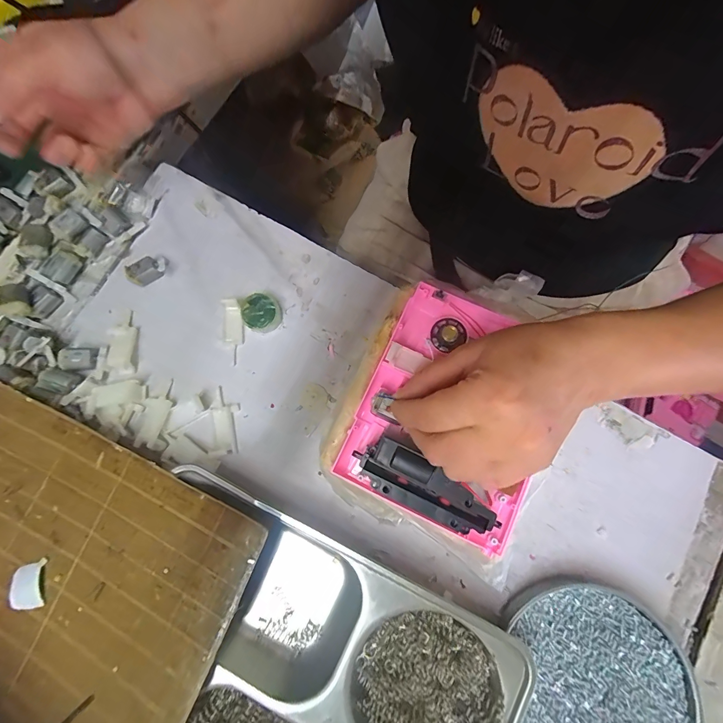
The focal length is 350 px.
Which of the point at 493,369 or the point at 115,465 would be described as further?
the point at 115,465

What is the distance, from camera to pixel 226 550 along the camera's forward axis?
0.226m

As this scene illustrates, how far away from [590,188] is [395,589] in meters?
0.287

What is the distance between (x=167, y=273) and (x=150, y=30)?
17.8 cm

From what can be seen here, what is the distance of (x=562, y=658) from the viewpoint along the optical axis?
25.3 cm

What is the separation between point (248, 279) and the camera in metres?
0.329

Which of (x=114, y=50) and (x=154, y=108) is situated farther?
(x=154, y=108)

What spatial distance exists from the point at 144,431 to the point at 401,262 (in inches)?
11.65

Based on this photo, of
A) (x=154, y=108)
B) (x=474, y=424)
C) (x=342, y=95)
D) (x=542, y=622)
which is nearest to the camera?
(x=474, y=424)

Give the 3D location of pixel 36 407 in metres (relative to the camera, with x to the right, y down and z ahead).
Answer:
(-0.260, 0.037, 0.281)

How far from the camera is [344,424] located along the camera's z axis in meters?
0.266

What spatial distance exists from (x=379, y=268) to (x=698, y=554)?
37.3 cm

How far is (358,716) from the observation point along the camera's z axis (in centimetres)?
22.7

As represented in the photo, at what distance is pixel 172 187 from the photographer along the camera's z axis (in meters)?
0.349

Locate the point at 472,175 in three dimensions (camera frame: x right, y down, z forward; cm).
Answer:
(13.0, -21.7, 41.1)

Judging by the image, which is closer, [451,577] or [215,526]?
[215,526]

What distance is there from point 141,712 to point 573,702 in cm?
28.5

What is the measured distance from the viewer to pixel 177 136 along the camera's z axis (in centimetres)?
37.3

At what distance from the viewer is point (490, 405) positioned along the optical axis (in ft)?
0.579

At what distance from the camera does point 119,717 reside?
214 millimetres

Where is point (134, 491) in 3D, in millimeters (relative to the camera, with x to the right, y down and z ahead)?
(-163, 93, 252)

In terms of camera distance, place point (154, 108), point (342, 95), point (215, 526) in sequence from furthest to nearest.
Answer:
1. point (342, 95)
2. point (154, 108)
3. point (215, 526)

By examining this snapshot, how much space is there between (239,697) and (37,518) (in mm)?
193
